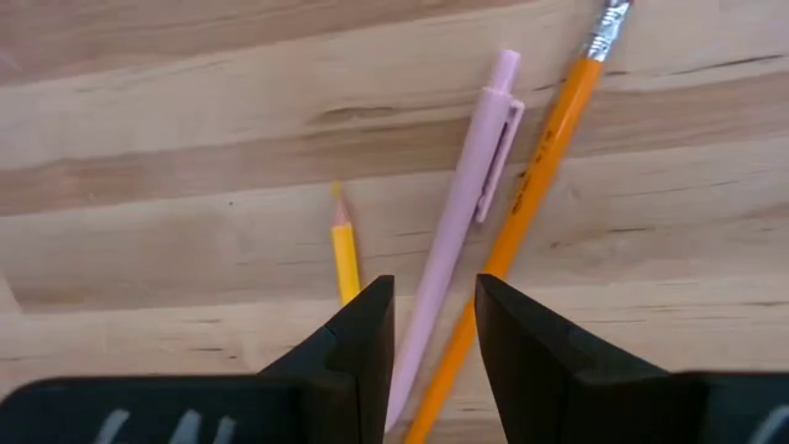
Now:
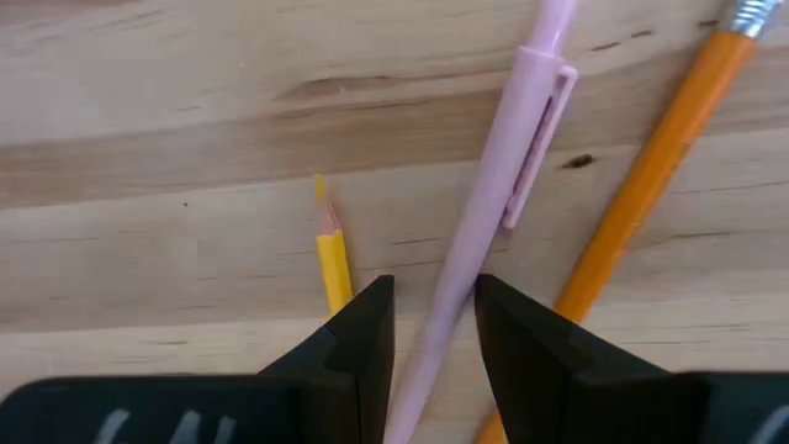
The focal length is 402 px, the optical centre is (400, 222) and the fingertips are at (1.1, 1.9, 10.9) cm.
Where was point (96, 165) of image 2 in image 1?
[168, 172]
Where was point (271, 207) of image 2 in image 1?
[298, 206]
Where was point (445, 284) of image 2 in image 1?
[431, 271]
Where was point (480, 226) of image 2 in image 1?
[456, 221]
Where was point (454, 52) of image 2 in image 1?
[434, 90]
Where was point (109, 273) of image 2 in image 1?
[163, 259]
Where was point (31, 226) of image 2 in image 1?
[109, 220]
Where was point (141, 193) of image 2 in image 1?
[198, 194]
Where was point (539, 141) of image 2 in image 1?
[499, 155]
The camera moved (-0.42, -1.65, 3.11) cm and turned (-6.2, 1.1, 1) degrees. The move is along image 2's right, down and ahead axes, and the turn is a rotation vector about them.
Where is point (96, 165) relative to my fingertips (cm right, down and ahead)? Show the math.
Same point in image 1: (168, 172)
Lens distortion: small
Corrected for the turn = (168, 172) rotated by (6.2, -1.1, -1) degrees = (152, 130)
Parallax in x = 152 - 96 = 56 px
Pixels from centre = 152 - 400 = -248 px
Depth = (focal length * move right - pixels from centre * move ahead) / parallax = (402 * (-0.42) - (-248) * 3.11) / 56 = (-168.84 - (-771.28)) / 56 = 602.44 / 56 = 10.8 cm
Right of the camera = (x - centre x) * depth / focal length = (96 - 400) * 10.8 / 402 = -8.2 cm
Down from the camera = (y - centre y) * depth / focal length = (165 - 222) * 10.8 / 402 = -1.5 cm
From the fingertips = (right, down, depth) - fingertips = (-8.2, -1.5, 10.8) - (1.1, 1.9, 10.9) = (-9.3, -3.4, -0.1) cm
Between the fingers? no
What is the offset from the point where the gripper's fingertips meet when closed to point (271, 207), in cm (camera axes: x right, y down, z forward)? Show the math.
Same point in image 1: (298, 206)
Lens distortion: small
Corrected for the turn = (298, 206) rotated by (6.2, -1.1, -1) degrees = (288, 164)
Parallax in y = 164 - 207 = -43 px
Pixels from centre = 164 - 222 = -58 px
Depth = (focal length * move down - pixels from centre * move ahead) / parallax = (402 * (-1.65) - (-58) * 3.11) / (-43) = (-663.3 - (-180.38)) / (-43) = -482.92 / (-43) = 11.2 cm
Right of the camera = (x - centre x) * depth / focal length = (271 - 400) * 11.2 / 402 = -3.6 cm
Down from the camera = (y - centre y) * depth / focal length = (207 - 222) * 11.2 / 402 = -0.4 cm
From the fingertips = (right, down, depth) - fingertips = (-3.6, -0.4, 11.2) - (1.1, 1.9, 10.9) = (-4.7, -2.3, 0.3) cm
Between the fingers? no
